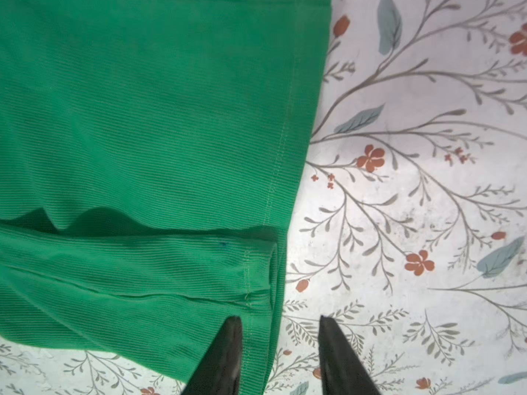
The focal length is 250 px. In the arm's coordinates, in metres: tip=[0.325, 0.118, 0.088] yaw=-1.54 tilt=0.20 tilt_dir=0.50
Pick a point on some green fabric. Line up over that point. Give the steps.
Green fabric: at (124, 96)
Where the gripper would land: (288, 239)
Gap right in the picture ~ -0.087 m
Gap up in the picture ~ 0.082 m
Picture right, in the arm's axes = (cos(yaw), sin(yaw)) = (cos(-1.54), sin(-1.54)) = (0.031, -1.000)
Picture up, in the arm's axes = (-sin(yaw), cos(yaw)) = (1.000, 0.031)
Move = gap right * picture right + gap up * picture up = -0.087 * (0.031, -1.000) + 0.082 * (1.000, 0.031) = (0.079, 0.090) m
Target = tip + move = (0.325, 0.118) + (0.079, 0.090) = (0.404, 0.208) m
Distance to move = sqrt(0.079**2 + 0.090**2) = 0.120 m
Lined up to begin with (within 0.02 m)? 0.120 >= 0.02, so no
